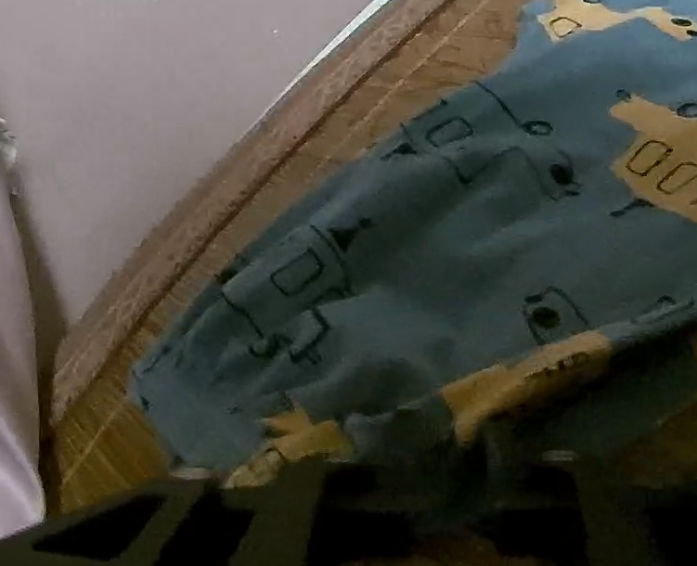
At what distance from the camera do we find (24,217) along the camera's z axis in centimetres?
35.8

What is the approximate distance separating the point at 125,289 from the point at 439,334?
0.212 metres

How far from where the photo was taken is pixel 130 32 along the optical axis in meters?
0.373

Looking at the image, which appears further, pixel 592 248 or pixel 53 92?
pixel 53 92

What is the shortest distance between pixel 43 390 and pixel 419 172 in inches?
9.24

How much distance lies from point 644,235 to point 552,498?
0.143 metres

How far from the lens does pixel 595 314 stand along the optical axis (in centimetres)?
19.5

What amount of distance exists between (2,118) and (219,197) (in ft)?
0.437

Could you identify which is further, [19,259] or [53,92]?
[53,92]

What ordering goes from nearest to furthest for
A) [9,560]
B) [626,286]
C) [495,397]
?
[9,560]
[495,397]
[626,286]

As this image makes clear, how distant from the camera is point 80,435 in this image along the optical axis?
0.305 meters

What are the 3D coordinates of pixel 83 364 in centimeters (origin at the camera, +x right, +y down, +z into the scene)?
(-13.8, 4.2, 33.9)

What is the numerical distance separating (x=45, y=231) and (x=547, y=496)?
34.9cm

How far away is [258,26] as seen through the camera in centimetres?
42.3

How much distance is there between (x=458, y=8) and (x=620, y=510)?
0.372 meters

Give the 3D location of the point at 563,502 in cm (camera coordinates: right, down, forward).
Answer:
(2.8, 3.0, 8.6)

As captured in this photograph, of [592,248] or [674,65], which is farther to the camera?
[674,65]

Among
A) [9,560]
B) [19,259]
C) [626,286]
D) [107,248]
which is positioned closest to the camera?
[9,560]

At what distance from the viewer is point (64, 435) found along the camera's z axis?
31.2cm

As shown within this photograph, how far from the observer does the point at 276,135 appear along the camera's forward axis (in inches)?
15.34

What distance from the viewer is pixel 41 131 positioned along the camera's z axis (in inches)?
13.98

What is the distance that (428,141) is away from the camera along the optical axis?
26.7 centimetres

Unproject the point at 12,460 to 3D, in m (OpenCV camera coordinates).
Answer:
(-0.145, 0.075, 0.263)
